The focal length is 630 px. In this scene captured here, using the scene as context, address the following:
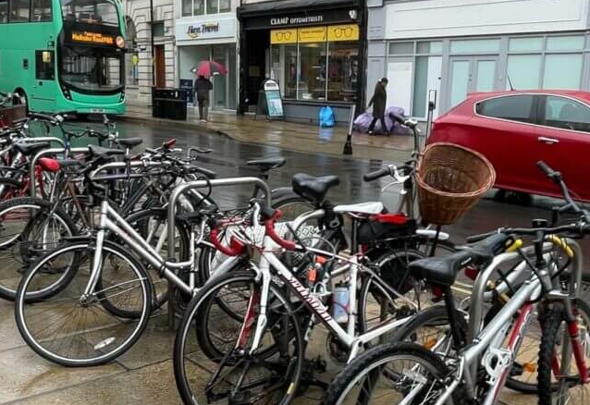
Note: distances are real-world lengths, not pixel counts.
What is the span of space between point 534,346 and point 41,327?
3.09m

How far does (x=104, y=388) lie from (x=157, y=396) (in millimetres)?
317

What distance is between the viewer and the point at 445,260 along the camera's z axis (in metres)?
2.42

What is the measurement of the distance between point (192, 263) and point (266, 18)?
65.6 ft

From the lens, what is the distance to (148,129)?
19.5 metres

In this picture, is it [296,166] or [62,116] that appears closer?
[62,116]

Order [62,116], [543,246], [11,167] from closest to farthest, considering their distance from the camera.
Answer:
[543,246] < [11,167] < [62,116]

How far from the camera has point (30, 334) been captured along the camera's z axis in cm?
374

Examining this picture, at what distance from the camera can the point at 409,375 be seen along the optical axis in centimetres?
235

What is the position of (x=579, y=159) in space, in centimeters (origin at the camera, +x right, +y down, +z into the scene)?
(374, -57, 842)

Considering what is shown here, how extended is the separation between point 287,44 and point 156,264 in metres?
19.7

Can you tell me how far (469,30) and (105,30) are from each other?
11493 mm

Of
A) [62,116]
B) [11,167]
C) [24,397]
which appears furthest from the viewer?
[62,116]

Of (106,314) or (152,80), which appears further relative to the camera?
(152,80)

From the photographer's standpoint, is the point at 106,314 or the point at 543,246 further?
the point at 106,314

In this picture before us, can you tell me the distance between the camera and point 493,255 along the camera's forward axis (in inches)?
104

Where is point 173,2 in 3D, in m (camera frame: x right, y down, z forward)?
(-5.42, -8.92, 27.78)

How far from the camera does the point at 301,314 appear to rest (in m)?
3.18

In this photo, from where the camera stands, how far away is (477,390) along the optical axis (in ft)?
8.18

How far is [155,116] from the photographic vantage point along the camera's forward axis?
22.6 meters

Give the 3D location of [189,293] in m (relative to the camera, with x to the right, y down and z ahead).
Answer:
(-0.68, 0.58, 4.04)

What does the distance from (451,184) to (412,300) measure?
85 centimetres

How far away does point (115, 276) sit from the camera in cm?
382
